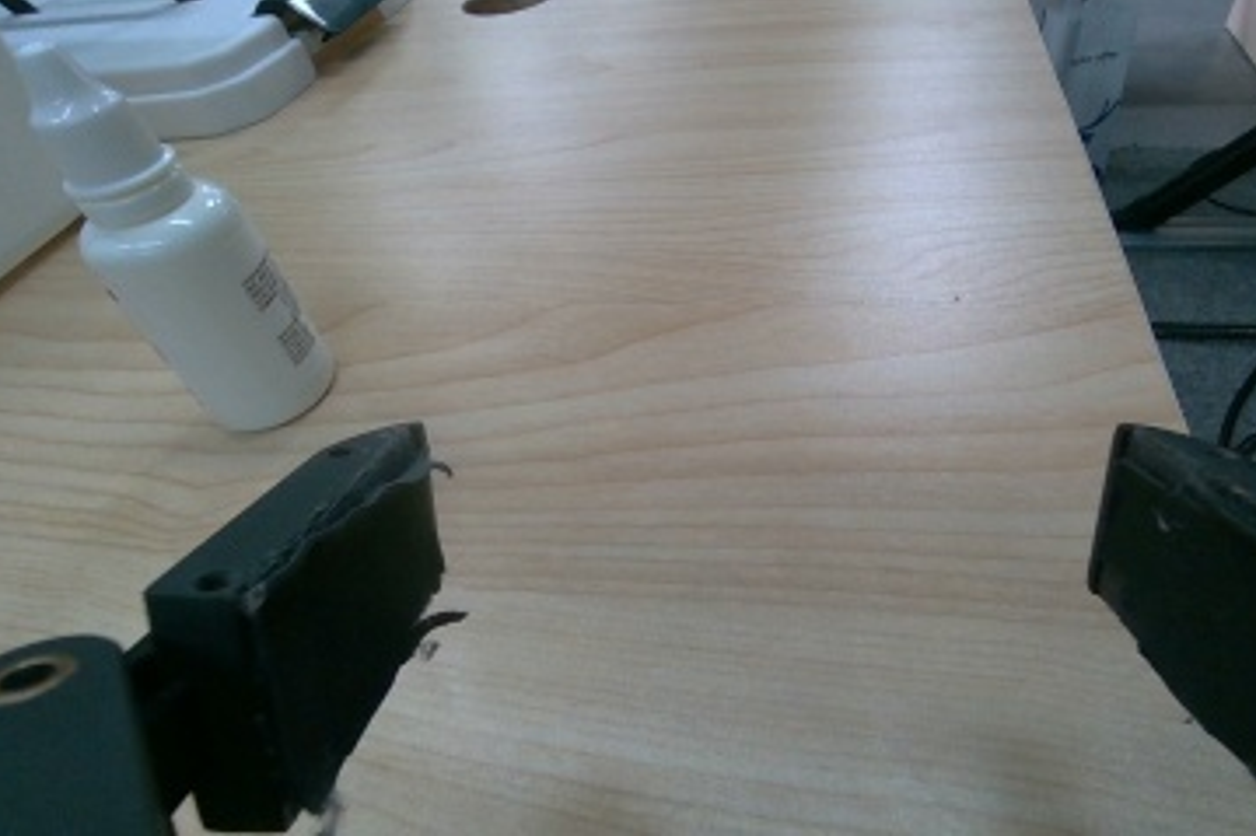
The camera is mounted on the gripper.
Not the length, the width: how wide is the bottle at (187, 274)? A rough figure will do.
1 in
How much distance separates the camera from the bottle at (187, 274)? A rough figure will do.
Roughly 6 in from the viewpoint.
